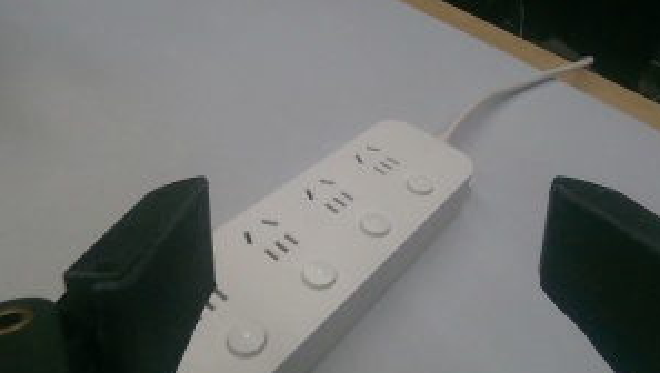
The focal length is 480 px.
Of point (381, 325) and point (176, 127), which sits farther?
point (176, 127)

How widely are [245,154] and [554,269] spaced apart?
240 mm

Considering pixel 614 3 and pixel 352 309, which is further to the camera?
pixel 614 3

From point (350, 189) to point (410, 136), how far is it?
2.58 inches

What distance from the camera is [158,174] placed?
286mm

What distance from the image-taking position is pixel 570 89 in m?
0.435

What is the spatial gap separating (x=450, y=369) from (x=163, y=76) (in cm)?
28.7

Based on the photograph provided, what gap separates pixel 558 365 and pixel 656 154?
0.235 m

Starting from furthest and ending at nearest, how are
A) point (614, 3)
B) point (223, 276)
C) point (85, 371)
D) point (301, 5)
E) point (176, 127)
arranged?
point (614, 3) > point (301, 5) > point (176, 127) > point (223, 276) > point (85, 371)

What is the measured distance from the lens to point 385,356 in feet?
0.720

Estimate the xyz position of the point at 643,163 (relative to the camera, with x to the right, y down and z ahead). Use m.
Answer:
(0.237, -0.018, 0.364)

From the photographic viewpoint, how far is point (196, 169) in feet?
0.965

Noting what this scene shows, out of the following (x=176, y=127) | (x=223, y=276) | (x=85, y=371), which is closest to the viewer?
(x=85, y=371)

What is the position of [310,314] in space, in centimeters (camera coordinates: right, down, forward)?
(-0.8, 5.1, 19.4)

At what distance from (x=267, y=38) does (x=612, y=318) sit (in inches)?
15.83

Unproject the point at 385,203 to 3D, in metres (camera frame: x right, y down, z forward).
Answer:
(0.028, 0.008, 0.249)

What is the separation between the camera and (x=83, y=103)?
327 mm

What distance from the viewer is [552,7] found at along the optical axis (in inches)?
74.40

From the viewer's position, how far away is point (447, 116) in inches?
14.86

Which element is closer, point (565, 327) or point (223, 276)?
point (223, 276)

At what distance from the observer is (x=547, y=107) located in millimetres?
406

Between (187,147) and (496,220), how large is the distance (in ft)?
0.652

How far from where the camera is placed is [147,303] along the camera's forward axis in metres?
0.069
